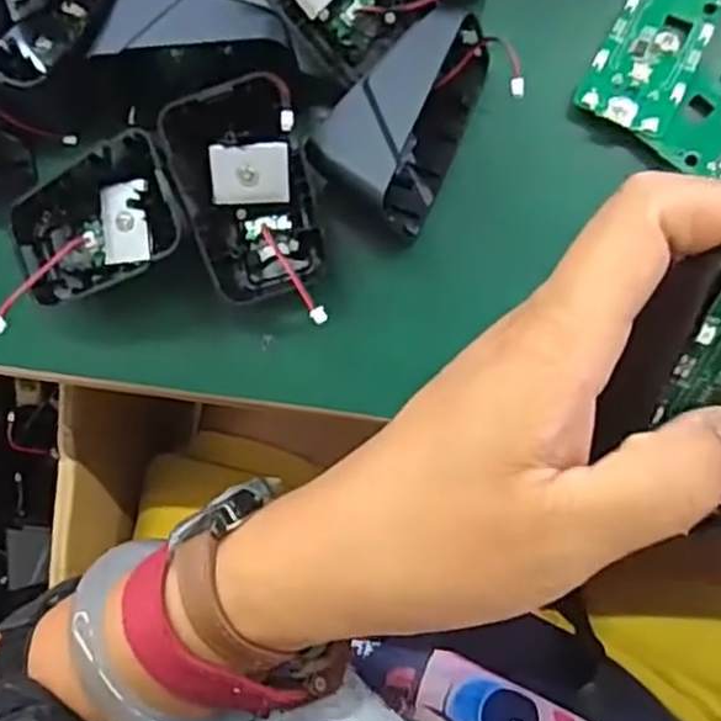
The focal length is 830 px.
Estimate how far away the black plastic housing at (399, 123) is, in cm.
28.0
